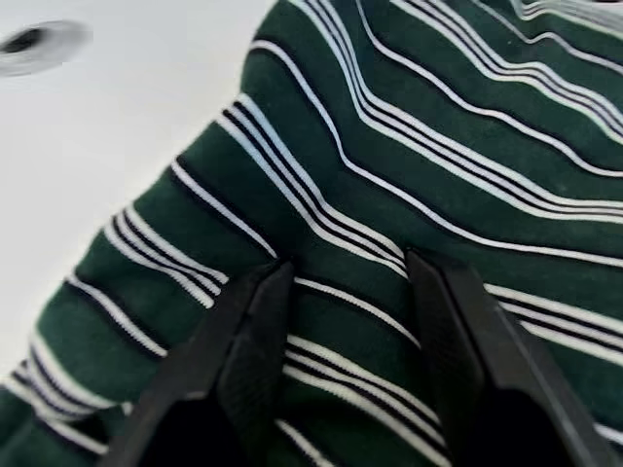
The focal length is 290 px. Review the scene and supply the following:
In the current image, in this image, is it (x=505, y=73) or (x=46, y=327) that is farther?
(x=505, y=73)

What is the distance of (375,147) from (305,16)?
4.6 centimetres

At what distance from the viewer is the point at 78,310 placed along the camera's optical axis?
0.258 feet

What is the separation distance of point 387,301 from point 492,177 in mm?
62

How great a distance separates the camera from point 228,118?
83 mm

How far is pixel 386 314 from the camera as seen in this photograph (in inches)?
3.46

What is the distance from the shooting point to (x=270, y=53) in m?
0.085

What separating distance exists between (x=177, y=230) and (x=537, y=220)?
0.116 m

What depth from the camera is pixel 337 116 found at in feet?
0.346

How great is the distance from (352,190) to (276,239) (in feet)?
0.108

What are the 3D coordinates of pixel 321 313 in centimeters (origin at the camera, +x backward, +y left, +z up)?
(-8.9, 0.0, -1.9)

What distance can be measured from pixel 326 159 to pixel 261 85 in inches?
1.21

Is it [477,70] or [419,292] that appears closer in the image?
[419,292]

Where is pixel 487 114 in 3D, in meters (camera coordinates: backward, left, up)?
(-0.115, -0.064, 0.053)

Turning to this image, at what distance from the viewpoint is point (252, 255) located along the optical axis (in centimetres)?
9.5

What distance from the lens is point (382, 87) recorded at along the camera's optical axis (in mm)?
115

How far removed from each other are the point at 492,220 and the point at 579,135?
0.177ft

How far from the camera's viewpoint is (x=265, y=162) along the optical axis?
3.55 inches

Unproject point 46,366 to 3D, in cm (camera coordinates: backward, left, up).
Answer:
(-7.4, 7.0, -2.9)

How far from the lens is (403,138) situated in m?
0.112

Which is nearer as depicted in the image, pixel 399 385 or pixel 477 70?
pixel 399 385
